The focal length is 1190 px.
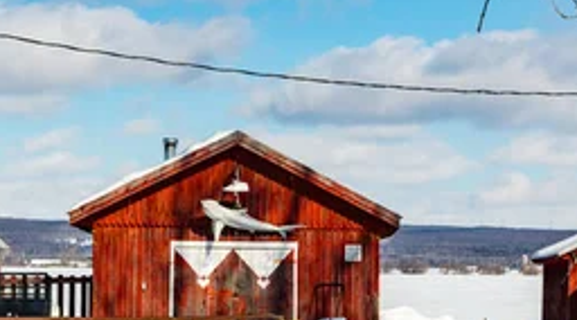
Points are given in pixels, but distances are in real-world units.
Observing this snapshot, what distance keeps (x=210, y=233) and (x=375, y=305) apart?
4.11m

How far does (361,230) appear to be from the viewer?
2703 cm

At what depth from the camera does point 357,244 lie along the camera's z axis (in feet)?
88.4

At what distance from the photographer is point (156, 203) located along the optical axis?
86.9ft

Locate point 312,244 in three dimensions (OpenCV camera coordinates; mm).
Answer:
(523, 1902, 26808)

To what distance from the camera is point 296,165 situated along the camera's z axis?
2652 centimetres

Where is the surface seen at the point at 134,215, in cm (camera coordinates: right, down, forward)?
(-346, 123, 2643)

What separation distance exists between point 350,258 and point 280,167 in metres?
2.57

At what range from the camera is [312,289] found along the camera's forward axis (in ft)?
88.0

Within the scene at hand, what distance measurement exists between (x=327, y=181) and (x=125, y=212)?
180 inches

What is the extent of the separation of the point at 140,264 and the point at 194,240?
4.37 feet

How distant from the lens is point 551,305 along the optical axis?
136 ft

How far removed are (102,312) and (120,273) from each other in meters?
0.94

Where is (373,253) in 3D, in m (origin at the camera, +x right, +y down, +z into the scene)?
(1.89, 2.12, 27.03)

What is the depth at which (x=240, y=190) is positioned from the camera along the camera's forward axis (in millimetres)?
26326

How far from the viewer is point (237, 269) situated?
26.5m

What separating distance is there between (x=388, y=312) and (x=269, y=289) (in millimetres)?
20396

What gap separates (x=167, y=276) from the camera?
26.3m
